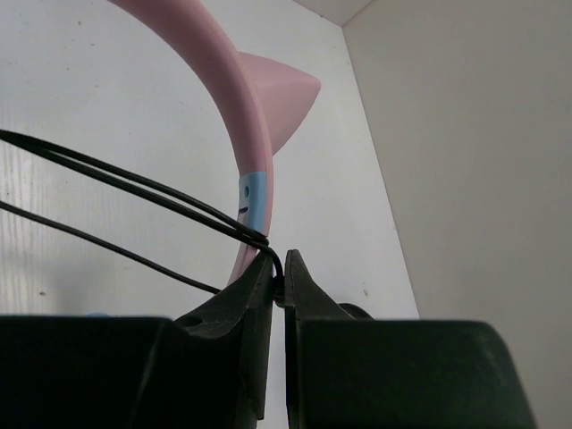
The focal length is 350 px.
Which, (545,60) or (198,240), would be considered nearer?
(198,240)

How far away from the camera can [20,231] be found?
291mm

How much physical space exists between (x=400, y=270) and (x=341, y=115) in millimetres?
316

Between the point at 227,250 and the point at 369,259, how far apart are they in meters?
0.282

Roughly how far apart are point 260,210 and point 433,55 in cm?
63.7

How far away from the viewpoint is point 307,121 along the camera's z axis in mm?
598

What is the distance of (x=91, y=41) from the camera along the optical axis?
15.00 inches

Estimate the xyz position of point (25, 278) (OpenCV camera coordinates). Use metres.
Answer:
(-0.220, 0.055, 0.285)

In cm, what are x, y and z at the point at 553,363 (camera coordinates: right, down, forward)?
(37.8, 22.0, 50.5)

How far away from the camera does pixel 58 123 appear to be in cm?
33.5

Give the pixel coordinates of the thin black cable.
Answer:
(130, 187)

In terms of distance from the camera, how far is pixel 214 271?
40.2 centimetres

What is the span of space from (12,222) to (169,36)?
25.9 centimetres

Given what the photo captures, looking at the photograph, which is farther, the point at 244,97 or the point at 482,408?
the point at 244,97

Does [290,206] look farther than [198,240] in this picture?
Yes

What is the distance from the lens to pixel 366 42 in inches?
29.23

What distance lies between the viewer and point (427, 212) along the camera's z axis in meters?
0.646

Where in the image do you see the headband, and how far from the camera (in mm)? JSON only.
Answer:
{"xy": [232, 98], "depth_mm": 129}

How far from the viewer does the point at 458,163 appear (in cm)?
60.3
